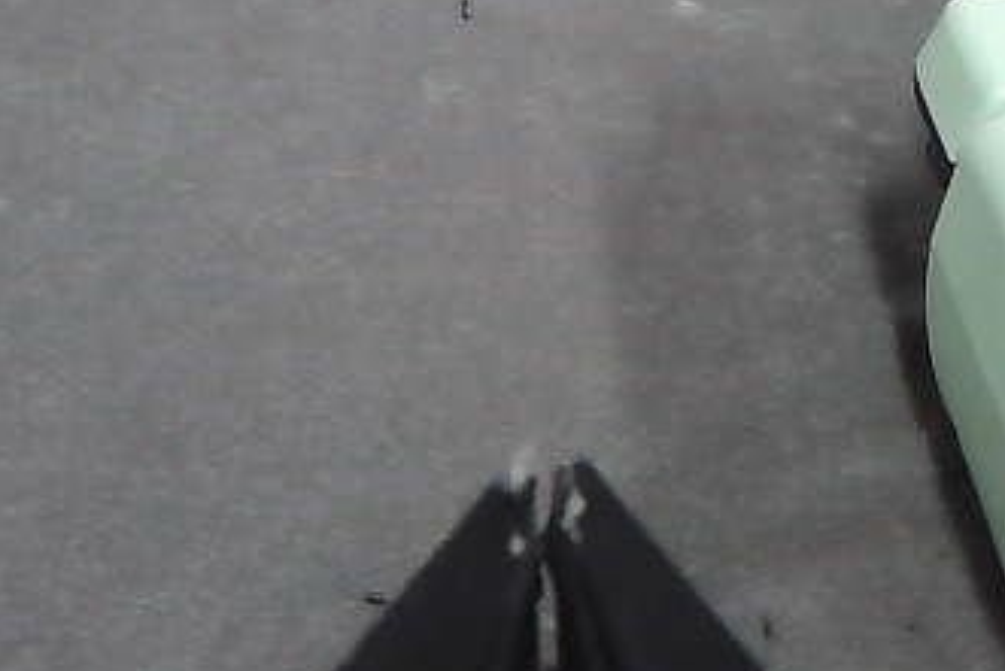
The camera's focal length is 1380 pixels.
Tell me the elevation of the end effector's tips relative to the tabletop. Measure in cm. 11.7
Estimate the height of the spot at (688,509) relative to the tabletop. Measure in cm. 0.0
